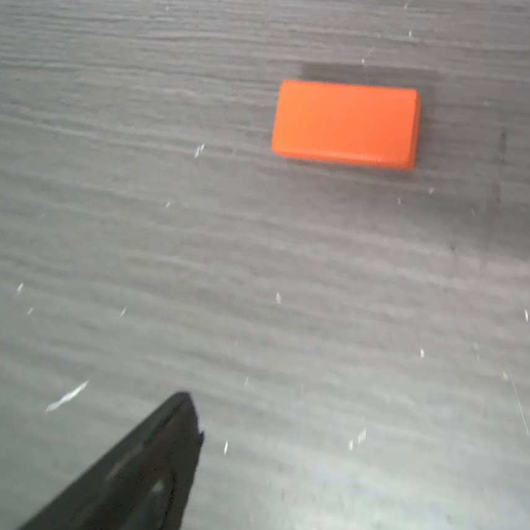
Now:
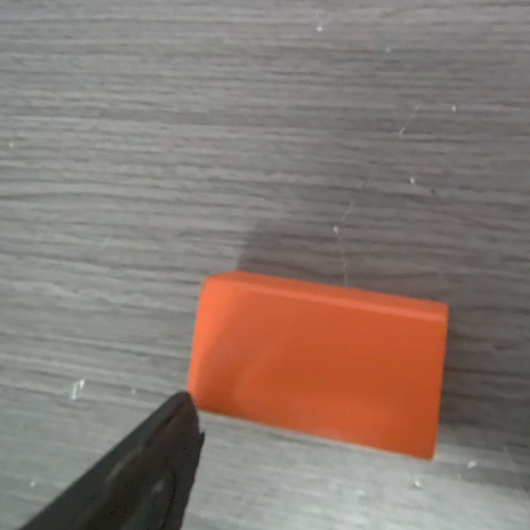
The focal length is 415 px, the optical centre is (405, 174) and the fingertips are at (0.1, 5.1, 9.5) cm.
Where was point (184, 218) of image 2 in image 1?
[272, 52]
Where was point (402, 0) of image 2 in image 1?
out of view
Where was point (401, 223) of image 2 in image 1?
[401, 57]
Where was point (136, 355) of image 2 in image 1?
[237, 130]
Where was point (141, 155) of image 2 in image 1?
[249, 16]
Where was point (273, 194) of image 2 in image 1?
[327, 40]
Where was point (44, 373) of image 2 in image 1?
[179, 141]
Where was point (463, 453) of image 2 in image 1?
[427, 184]
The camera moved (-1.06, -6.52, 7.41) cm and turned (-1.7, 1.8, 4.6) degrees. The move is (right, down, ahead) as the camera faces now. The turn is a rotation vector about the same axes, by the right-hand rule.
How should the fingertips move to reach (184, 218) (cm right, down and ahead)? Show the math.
Same point in image 1: (272, 52)
Lens distortion: small, but non-square pixels can throw off triangulation
Estimated depth ≈ 11.7 cm
Right of the camera = (x − centre x) × depth / focal length = (184 − 405) × 11.7 / 415 = -6.2 cm
Down from the camera = (y − centre y) × depth / focal length = (218 − 174) × 11.7 / 415 = 1.2 cm
Offset = (right, down, depth) − fingertips = (-6.2, 1.2, 11.7) − (0.1, 5.1, 9.5) = (-6.3, -3.9, 2.2) cm
Is that point where the fingertips would close? no
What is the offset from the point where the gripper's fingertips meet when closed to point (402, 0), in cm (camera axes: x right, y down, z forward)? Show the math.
Same point in image 1: out of view, so can't triangulate
Estimated depth ≈ 11.3 cm
Right of the camera ≈ -0.1 cm
Down from the camera ≈ -4.4 cm
Offset = (right, down, depth) − fingertips = (-0.1, -4.4, 11.3) − (0.1, 5.1, 9.5) = (-0.2, -9.5, 1.8) cm
Is that point where the fingertips would close? no
